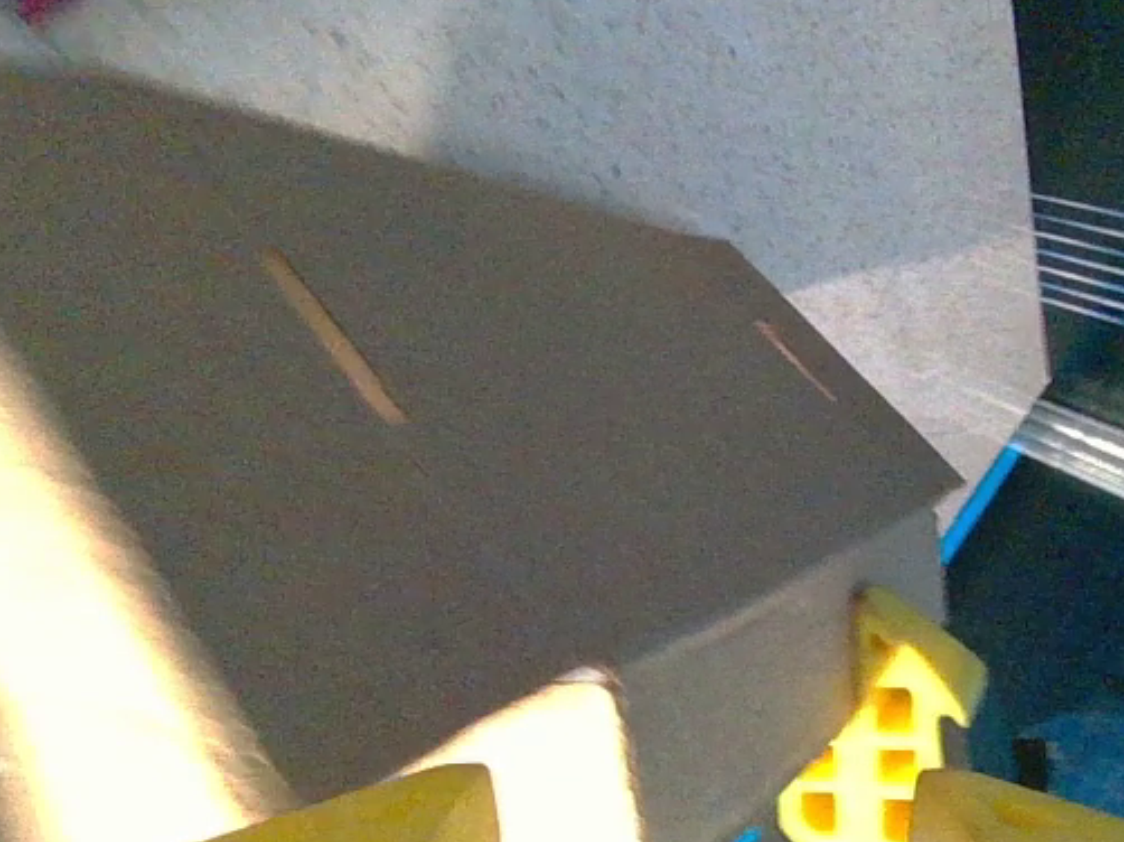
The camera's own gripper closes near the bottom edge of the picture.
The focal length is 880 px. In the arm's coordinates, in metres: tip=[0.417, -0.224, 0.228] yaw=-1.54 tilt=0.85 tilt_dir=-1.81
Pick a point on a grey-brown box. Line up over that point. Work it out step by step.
Grey-brown box: pixel (469, 453)
Where the gripper would land: (462, 614)
Gap right in the picture ≈ 0.022 m
Gap up in the picture ≈ -0.001 m
Picture right, in the arm's axes = (cos(yaw), sin(yaw)) = (cos(-1.54), sin(-1.54)) = (0.031, -1.000)
Picture up, in the arm's axes = (-sin(yaw), cos(yaw)) = (1.000, 0.031)
Move = gap right · picture right + gap up · picture up = 0.022 · (0.031, -1.000) + (-0.001) · (1.000, 0.031) = (0.000, -0.022) m
New position = tip + move = (0.417, -0.224) + (0.000, -0.022) = (0.417, -0.246) m
Distance to move = √(0.000² + (-0.022)²) = 0.022 m
Lined up already (within 0.02 m)? 0.022 ≥ 0.02, so no
